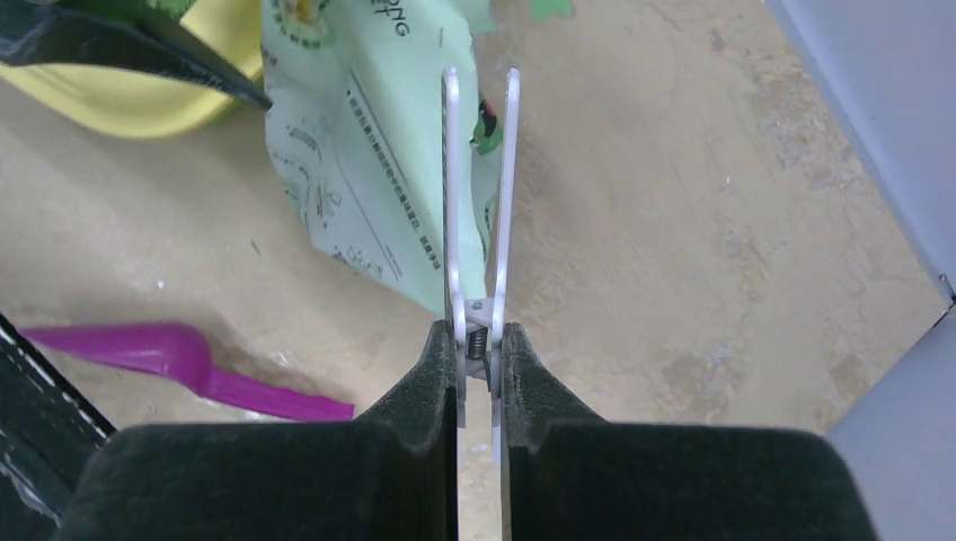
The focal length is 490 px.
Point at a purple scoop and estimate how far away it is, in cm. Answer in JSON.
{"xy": [164, 349], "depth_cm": 34.1}
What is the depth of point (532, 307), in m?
0.45
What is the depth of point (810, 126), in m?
0.50
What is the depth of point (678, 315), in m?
0.48
